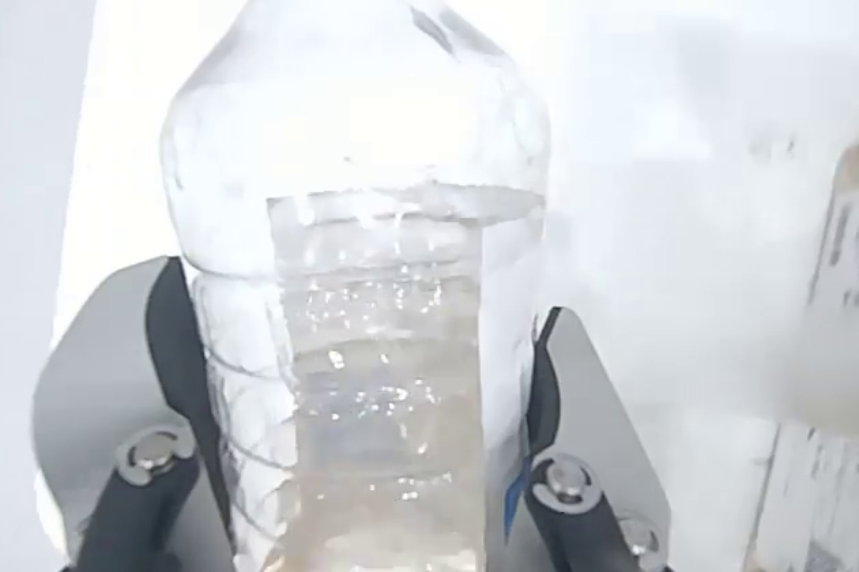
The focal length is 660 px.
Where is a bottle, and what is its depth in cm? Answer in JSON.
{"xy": [354, 153], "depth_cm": 8.9}
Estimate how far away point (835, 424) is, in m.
0.286
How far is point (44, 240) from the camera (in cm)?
109.7
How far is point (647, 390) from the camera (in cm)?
35.3
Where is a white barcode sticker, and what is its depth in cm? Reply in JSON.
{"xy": [820, 533], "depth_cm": 27.7}
